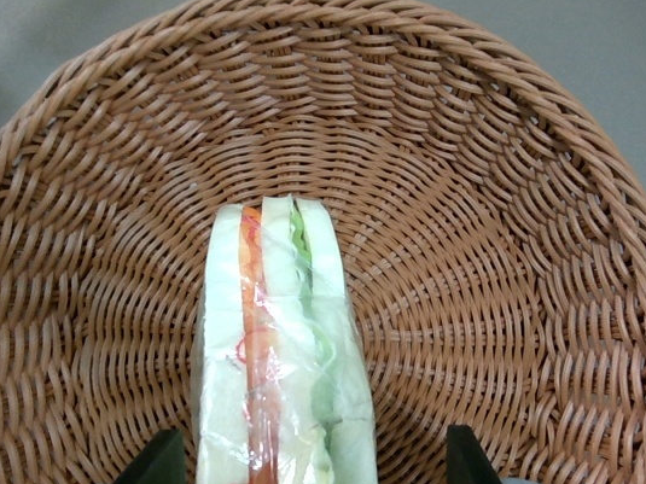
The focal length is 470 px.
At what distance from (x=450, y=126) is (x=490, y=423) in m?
0.136

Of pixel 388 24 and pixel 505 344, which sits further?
pixel 505 344

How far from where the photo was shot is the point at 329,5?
0.194m

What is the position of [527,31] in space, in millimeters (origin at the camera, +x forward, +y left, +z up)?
(248, -109, 112)

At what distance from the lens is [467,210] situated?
0.723 feet

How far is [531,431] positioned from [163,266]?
0.607 feet

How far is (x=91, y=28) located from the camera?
260 mm

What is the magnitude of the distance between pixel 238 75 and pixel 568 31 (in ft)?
0.575

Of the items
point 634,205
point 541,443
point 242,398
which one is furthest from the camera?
point 541,443

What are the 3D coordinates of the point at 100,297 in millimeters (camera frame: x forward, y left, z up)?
(224, 104, -26)

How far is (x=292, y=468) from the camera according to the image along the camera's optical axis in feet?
0.372

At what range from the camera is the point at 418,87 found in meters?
0.206

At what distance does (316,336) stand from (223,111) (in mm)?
130

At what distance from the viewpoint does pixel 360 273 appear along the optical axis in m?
0.219

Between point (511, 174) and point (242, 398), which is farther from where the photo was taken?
point (511, 174)

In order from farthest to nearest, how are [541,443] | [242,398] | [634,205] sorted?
[541,443], [634,205], [242,398]

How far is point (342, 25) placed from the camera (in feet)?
0.644

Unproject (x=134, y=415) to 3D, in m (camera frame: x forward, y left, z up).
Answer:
(0.215, 0.086, -0.080)

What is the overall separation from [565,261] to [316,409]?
5.36 inches

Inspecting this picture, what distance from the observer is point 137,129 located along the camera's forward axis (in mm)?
216

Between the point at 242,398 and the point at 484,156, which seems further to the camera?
the point at 484,156

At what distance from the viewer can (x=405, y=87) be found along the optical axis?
210 millimetres

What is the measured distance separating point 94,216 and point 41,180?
1.09 inches
